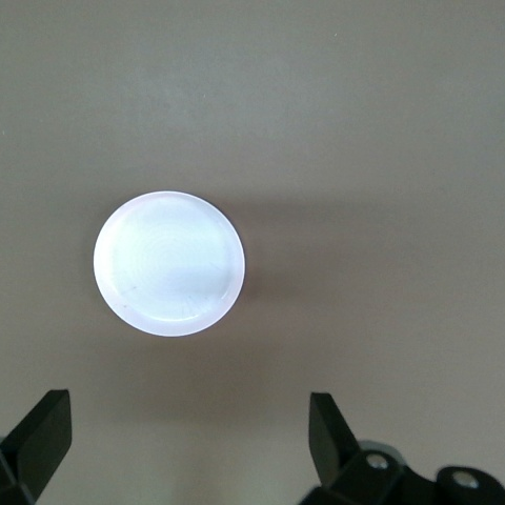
- Width of the white plate greater than 3 inches?
- Yes.
- What's the camera depth reading for the white plate? (Unit: inches)
- 20.3 inches.
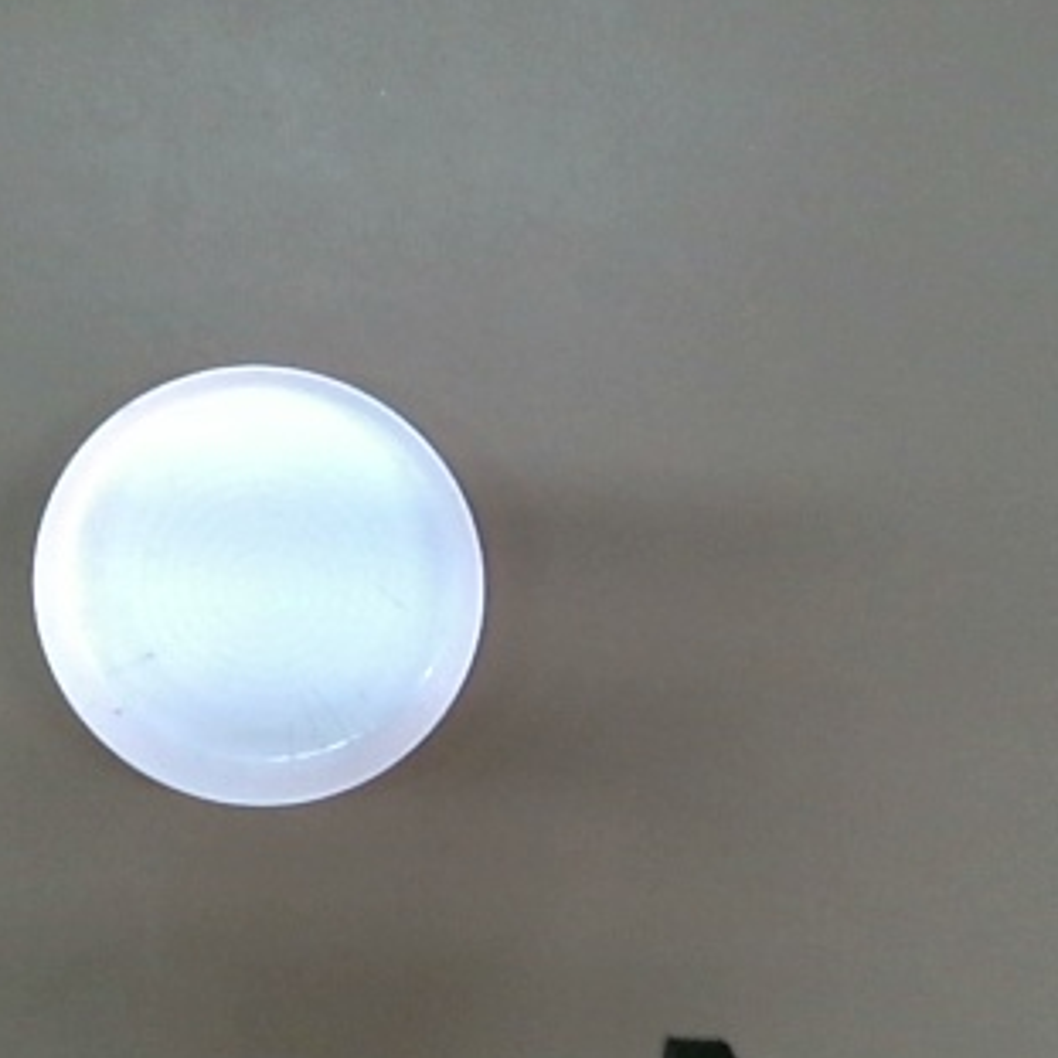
- What's the camera depth reading for the white plate? (Unit: inches)
- 21.9 inches.
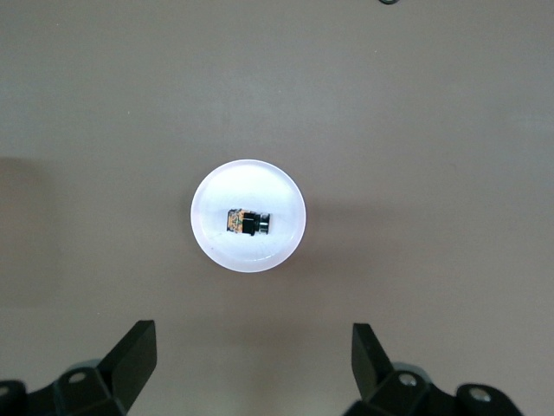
- What's the camera depth reading for the white plate? (Unit: inches)
- 21.6 inches.
